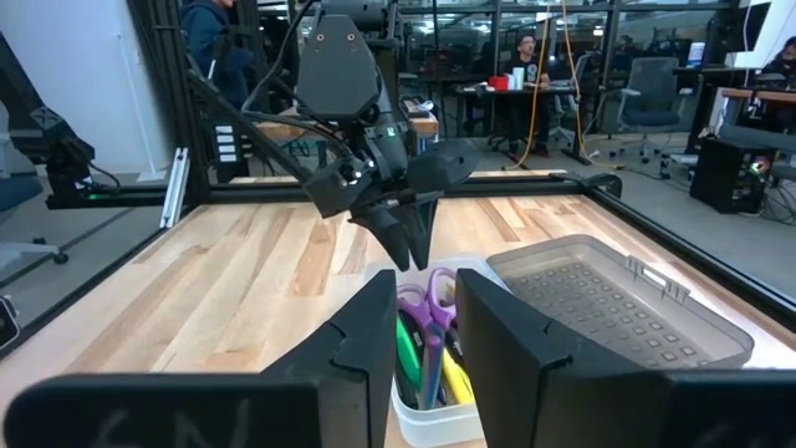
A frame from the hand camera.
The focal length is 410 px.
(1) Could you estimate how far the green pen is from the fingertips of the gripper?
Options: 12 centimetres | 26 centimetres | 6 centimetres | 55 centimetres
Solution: 26 centimetres
